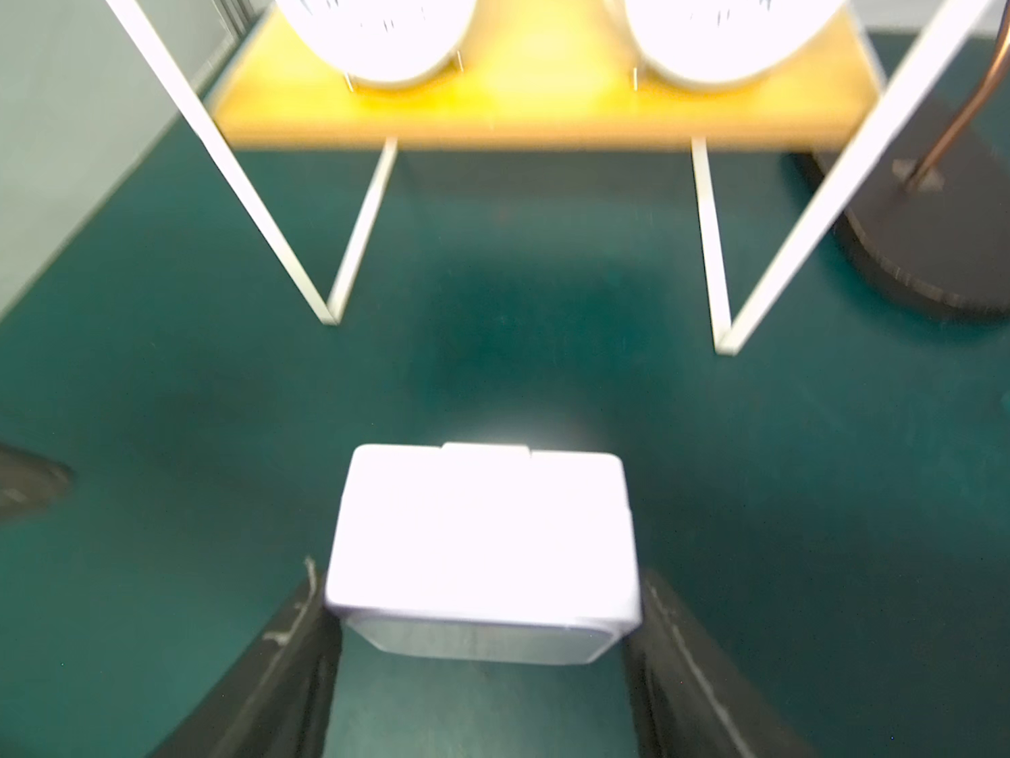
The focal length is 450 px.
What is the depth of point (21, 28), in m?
0.415
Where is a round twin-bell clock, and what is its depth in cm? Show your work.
Location: (378, 7)
Edges: (285, 17), (471, 17)
Apparent size = 471 − 285 = 186 px
Physical size ≈ 7.4 cm
Depth = focal length × physical size ÷ apparent size = 450 × 7.4 ÷ 186 = 17.9 cm
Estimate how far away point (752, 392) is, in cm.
29.9
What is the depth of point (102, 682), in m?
0.255
